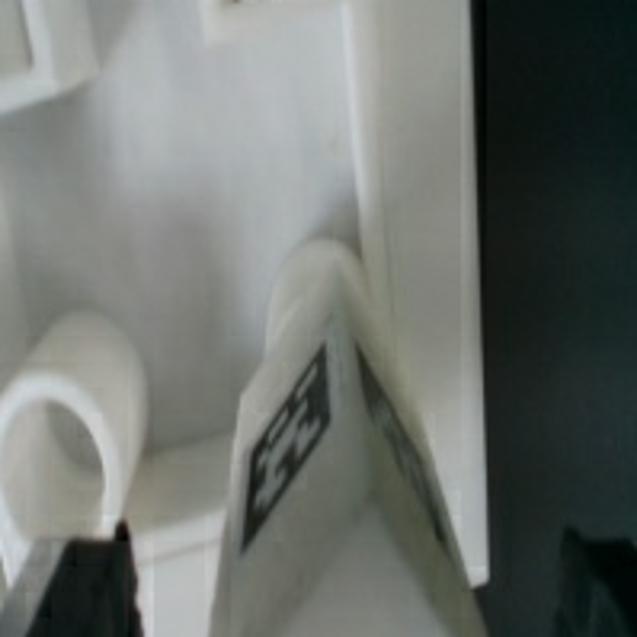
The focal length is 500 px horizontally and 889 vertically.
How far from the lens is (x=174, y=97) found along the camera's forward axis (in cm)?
13.9

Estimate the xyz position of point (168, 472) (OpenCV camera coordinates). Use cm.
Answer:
(-4.5, 2.6, 15.0)

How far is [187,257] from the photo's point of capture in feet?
0.48

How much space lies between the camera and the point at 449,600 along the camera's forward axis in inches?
2.84

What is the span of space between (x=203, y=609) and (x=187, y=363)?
1.64 inches

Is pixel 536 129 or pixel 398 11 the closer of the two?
pixel 398 11

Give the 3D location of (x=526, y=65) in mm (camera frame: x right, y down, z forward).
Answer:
(58, -40, 142)

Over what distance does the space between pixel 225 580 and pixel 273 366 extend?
0.04 m

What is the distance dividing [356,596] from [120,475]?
0.09 meters

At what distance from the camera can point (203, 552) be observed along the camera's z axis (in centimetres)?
13.3

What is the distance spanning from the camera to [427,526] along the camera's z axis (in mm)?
80

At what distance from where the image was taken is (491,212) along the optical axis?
15.0 centimetres

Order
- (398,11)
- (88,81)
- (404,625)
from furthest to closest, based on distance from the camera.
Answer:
(88,81)
(398,11)
(404,625)

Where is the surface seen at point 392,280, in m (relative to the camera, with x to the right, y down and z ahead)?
(0.018, -0.005, 0.122)

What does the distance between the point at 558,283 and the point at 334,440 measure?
106mm

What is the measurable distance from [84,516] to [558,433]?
5.78 inches

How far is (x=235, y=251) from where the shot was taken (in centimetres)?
14.8

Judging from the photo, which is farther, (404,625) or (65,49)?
(65,49)

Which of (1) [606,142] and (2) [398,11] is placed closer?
(2) [398,11]

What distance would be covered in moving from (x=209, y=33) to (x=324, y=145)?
0.04 meters

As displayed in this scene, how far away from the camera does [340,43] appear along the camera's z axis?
13.8 centimetres

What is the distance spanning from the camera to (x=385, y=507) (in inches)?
2.52

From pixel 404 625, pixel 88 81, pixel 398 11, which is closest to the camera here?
pixel 404 625
